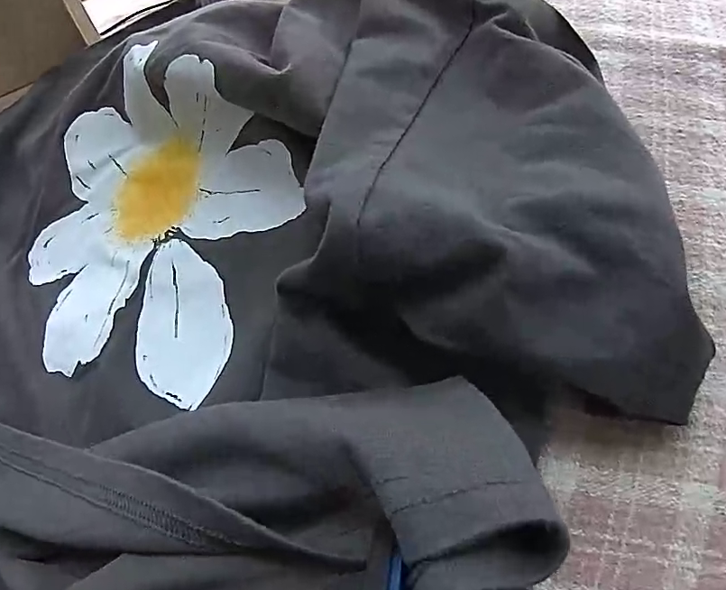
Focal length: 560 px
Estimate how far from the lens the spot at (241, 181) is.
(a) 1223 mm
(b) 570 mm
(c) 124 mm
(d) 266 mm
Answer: d
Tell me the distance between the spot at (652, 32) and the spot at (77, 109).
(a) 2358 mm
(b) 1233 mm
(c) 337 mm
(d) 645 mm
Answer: c
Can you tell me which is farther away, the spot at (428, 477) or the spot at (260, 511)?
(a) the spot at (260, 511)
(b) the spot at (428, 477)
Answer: a
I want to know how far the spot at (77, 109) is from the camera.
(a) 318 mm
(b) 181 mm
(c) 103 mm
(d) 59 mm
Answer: a
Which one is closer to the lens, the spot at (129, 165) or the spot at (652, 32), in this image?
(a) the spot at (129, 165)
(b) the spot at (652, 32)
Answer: b
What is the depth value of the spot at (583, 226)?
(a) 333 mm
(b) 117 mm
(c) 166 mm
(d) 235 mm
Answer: c
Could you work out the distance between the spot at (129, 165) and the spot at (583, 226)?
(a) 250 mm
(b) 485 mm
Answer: a
